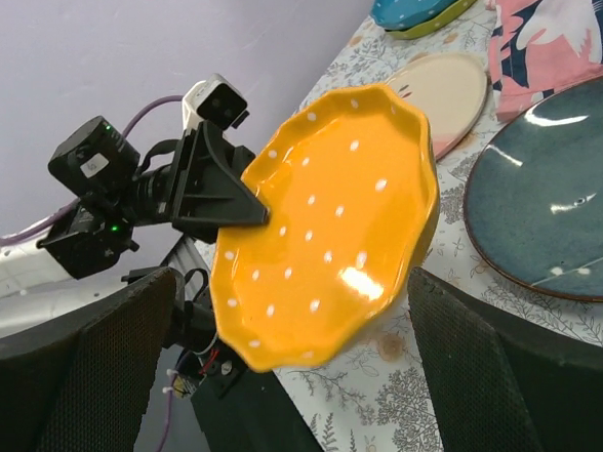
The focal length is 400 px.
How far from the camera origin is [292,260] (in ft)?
0.906

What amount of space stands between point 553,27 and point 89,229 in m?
0.498

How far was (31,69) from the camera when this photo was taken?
626mm

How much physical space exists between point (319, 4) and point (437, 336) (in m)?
0.831

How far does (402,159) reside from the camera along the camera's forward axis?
0.236 metres

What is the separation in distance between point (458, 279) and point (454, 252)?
2.9 cm

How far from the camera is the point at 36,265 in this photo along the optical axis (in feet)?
1.372

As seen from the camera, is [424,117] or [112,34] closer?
[424,117]

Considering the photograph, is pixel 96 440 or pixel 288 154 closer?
pixel 96 440

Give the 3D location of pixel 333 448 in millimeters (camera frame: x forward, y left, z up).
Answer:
(373, -30, -207)

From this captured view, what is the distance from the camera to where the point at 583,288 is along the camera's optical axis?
0.283m

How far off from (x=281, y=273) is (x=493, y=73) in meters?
0.347

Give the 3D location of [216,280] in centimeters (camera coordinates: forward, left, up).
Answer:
(30.8, 6.5, -4.2)

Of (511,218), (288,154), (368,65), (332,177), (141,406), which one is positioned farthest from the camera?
(368,65)

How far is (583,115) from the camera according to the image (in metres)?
0.359

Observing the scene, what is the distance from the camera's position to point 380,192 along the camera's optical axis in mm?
240

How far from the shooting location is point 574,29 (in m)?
0.373

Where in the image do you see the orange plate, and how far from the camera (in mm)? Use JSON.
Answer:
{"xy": [329, 231], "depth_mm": 261}
